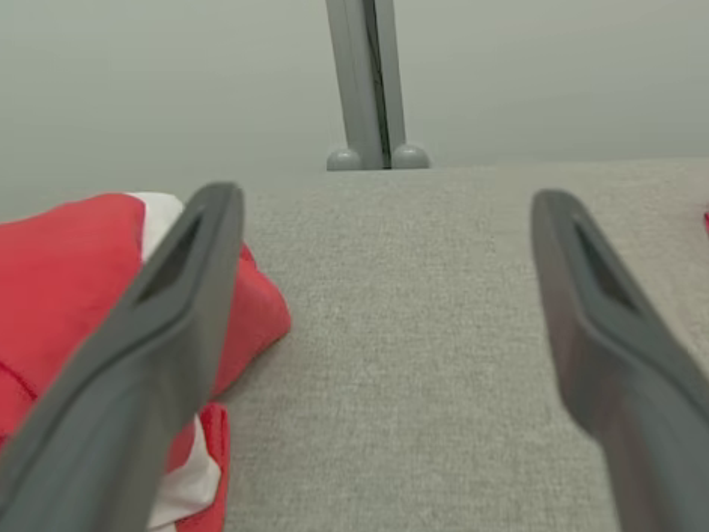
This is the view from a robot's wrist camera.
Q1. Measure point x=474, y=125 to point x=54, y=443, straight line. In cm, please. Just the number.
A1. 69.9

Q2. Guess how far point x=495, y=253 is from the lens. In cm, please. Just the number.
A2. 36.6

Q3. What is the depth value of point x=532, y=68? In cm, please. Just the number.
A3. 68.8

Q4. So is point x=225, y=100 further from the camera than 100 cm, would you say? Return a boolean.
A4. false

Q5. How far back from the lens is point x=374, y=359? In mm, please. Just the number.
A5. 310

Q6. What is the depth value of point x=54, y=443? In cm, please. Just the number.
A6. 6.9

